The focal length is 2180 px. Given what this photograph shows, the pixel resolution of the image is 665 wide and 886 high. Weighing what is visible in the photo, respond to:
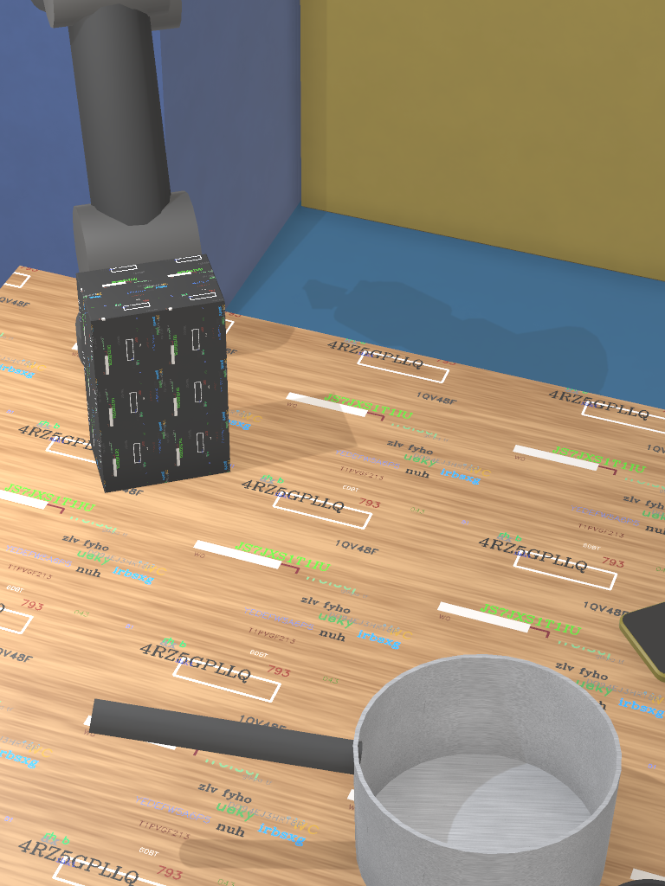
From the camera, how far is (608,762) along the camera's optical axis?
1405 mm

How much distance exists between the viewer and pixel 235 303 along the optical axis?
297.6 centimetres

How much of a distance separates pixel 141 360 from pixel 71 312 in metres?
0.277

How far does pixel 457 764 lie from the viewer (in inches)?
58.68

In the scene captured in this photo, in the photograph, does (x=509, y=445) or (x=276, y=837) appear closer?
(x=276, y=837)

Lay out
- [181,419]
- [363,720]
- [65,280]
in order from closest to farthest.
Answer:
[363,720]
[181,419]
[65,280]

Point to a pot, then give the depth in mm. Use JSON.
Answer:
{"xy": [446, 772], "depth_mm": 1485}

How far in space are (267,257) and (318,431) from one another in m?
1.313

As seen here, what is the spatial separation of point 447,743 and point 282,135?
1.666 metres

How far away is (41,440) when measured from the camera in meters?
1.764

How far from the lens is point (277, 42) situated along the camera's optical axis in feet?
9.562

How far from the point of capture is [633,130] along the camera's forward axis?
2.887 m

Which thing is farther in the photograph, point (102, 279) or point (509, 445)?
point (509, 445)

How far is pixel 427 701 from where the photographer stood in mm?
1456

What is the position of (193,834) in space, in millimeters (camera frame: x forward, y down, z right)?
(1447, 260, -92)

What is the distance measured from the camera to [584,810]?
4.788ft

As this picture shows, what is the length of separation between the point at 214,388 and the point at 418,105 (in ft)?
4.550

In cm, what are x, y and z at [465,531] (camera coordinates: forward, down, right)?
(168.1, 6.9, 10.3)
